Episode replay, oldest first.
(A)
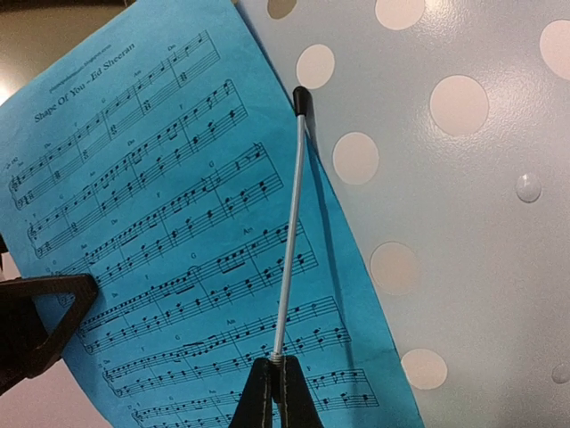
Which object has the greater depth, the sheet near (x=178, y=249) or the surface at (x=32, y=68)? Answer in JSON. {"result": "surface at (x=32, y=68)"}
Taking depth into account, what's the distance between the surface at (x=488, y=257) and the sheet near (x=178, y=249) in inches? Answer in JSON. {"result_in": 5}
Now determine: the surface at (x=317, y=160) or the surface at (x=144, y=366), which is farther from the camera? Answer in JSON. {"result": "surface at (x=144, y=366)"}
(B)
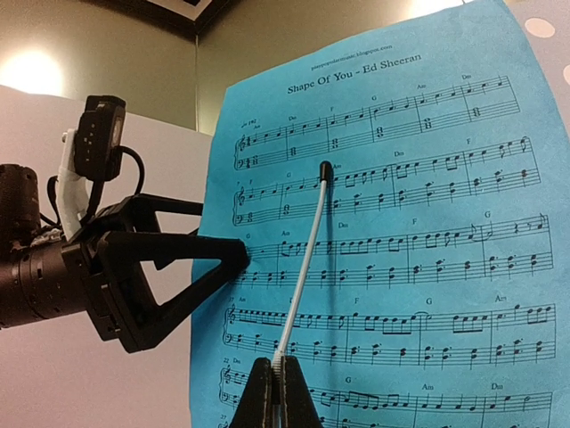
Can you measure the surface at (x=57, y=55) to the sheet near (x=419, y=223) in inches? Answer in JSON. {"result_in": 50}
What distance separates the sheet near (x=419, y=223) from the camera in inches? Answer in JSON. {"result_in": 5}
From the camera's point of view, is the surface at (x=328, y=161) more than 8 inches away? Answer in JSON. {"result": false}
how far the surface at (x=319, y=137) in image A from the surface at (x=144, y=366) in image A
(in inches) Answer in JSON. {"result_in": 6}
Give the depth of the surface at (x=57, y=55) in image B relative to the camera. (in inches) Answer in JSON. {"result_in": 32}
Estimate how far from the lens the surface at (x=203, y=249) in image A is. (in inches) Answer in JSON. {"result_in": 6}
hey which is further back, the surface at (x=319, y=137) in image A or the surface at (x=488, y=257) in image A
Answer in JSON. {"result": "surface at (x=319, y=137) in image A"}
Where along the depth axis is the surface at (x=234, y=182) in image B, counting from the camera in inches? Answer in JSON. {"result_in": 8}
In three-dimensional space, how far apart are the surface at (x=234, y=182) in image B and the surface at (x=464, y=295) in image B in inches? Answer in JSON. {"result_in": 6}
